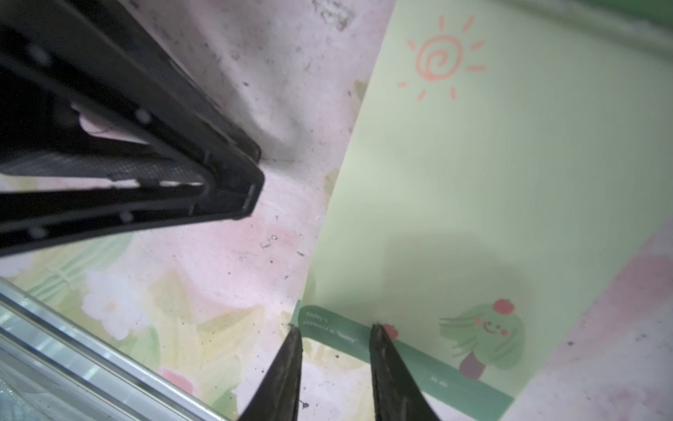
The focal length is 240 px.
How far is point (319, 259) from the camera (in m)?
0.090
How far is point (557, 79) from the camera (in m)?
0.063
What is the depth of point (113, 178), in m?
0.084
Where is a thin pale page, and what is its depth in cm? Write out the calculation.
Location: (557, 179)
Endpoints: (437, 397), (563, 24)
Size in the image = √((563 − 437)² + (397 − 24)²) = 394 px
Real size ≈ 12.3 cm
Distance from the camera = focal length × real size / size in the image = 240 × 12.3 / 394 = 7.5 cm
